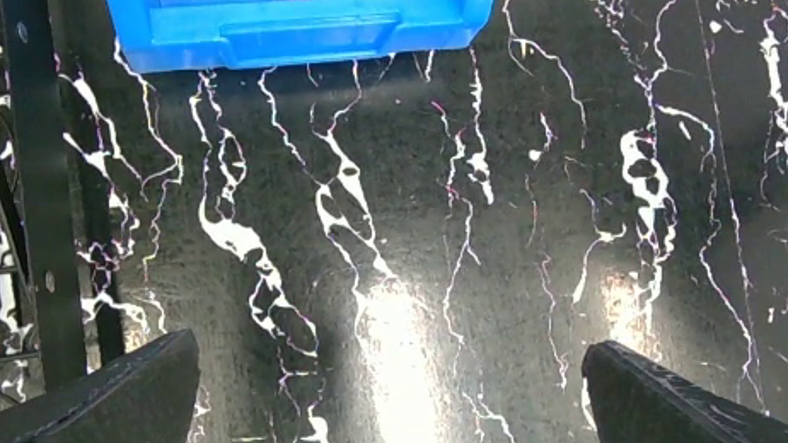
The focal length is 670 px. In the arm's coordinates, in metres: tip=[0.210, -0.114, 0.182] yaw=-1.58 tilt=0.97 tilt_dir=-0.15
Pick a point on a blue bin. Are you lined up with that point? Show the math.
Blue bin: pixel (185, 9)
Going straight down, the gripper lands at: (323, 338)
Gap right in the image ≈ -0.063 m
Gap up in the image ≈ 0.128 m
Image right, in the arm's axes = (cos(yaw), sin(yaw)) = (cos(-1.58), sin(-1.58)) = (-0.009, -1.000)
Image up, in the arm's axes = (-sin(yaw), cos(yaw)) = (1.000, -0.009)
Move = gap right · image right + gap up · image up = -0.063 · (-0.009, -1.000) + 0.128 · (1.000, -0.009) = (0.129, 0.062) m
Target = tip + move = (0.210, -0.114) + (0.129, 0.062) = (0.339, -0.052) m
Distance to move = √(0.129² + 0.062²) = 0.143 m
Lined up (within 0.02 m)? 0.143 ≥ 0.02, so no
